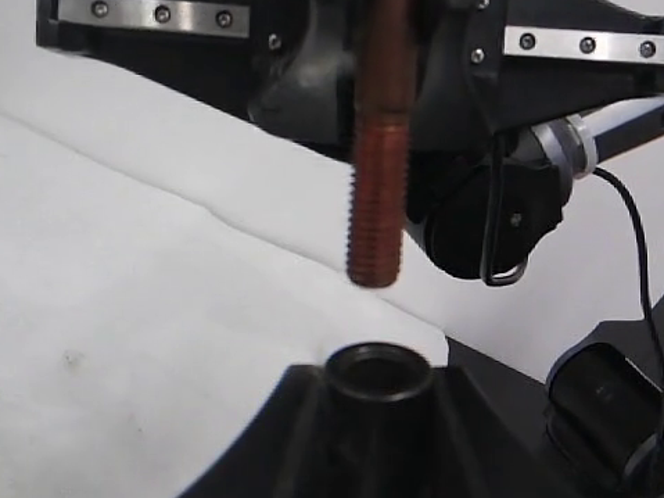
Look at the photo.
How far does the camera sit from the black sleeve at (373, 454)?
4.2 in.
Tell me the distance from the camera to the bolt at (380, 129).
4.2 in.
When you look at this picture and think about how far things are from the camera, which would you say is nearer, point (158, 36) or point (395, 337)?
Point (158, 36).
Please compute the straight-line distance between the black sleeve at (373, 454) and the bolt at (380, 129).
2.0 in.
